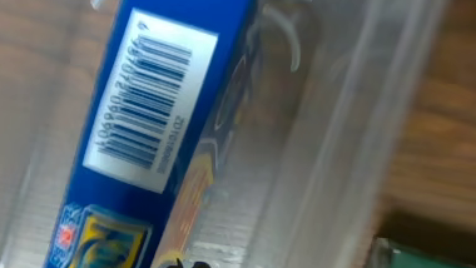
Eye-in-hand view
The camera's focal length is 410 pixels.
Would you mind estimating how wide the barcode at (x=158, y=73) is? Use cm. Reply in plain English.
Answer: Looks like 1.9 centimeters.
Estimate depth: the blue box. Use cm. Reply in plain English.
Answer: Roughly 8.8 centimeters.
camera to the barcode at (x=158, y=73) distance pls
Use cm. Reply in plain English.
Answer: About 8.8 centimeters from the camera.
